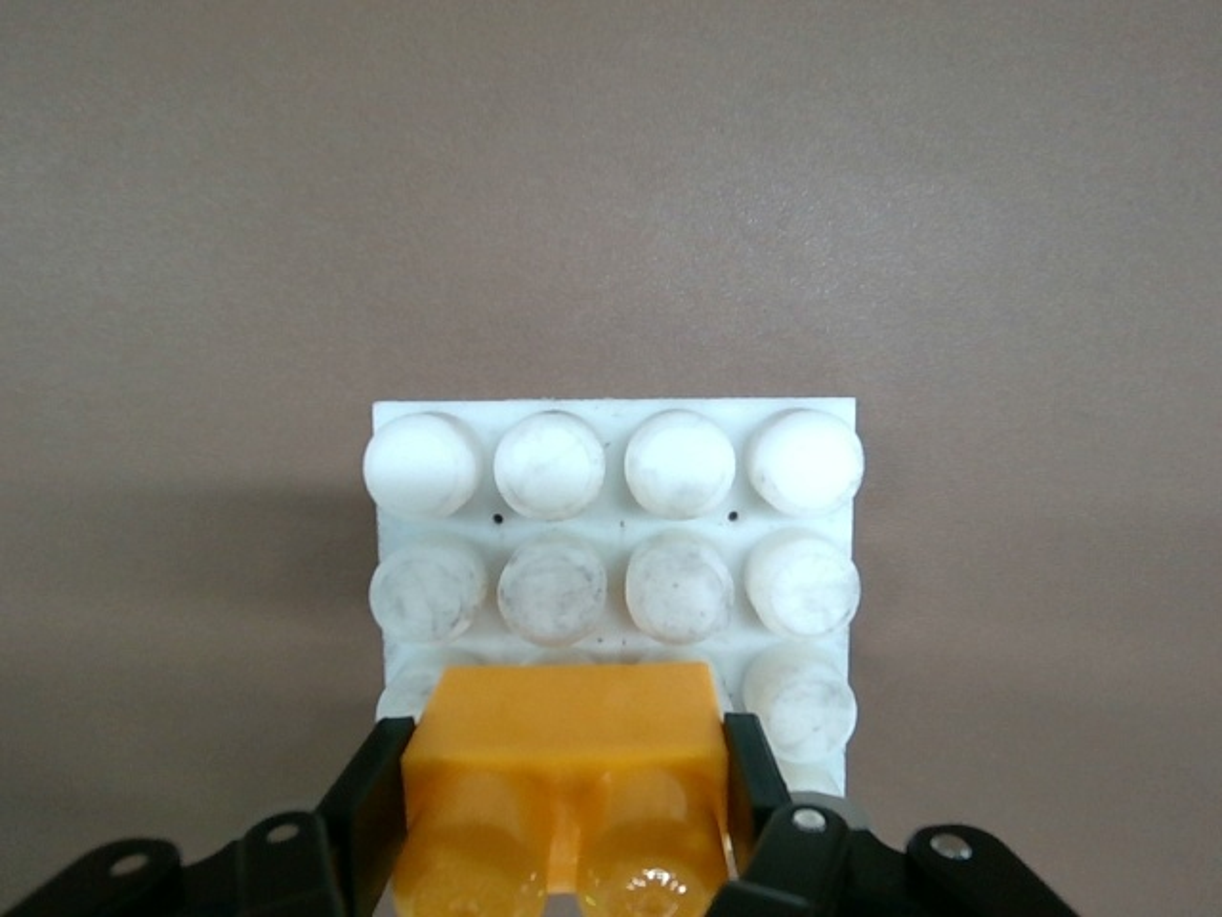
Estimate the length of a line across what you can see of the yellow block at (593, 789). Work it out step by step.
Physical size ≈ 5.9 cm
Edges: (405, 789), (724, 789)
Apparent size = 724 - 405 = 319 px
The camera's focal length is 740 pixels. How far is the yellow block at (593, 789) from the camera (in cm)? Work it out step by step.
Depth = focal length × physical size / apparent size = 740 × 5.9 / 319 = 13.7 cm
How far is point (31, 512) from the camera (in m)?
0.200
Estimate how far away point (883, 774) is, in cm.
21.0
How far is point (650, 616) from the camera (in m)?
0.179
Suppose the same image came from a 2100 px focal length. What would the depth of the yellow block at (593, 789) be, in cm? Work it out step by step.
Depth = focal length × physical size / apparent size = 2100 × 5.9 / 319 = 38.8 cm
